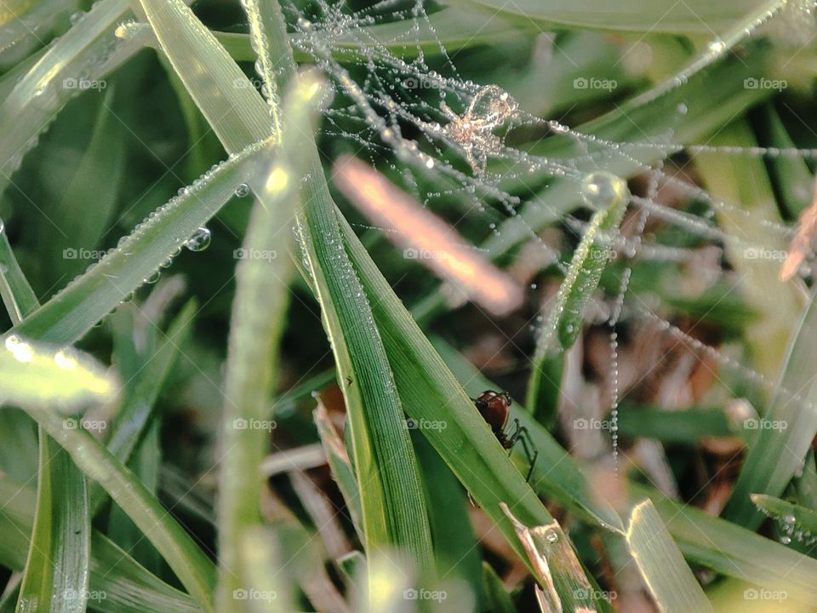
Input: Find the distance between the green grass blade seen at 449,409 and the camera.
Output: 2.6in.
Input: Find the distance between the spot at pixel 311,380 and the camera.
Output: 3.0in.
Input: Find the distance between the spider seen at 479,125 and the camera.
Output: 3.2in.
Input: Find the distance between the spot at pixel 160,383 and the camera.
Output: 2.9in.
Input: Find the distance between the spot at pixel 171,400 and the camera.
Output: 3.0in.
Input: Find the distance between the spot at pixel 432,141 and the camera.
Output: 3.3in.
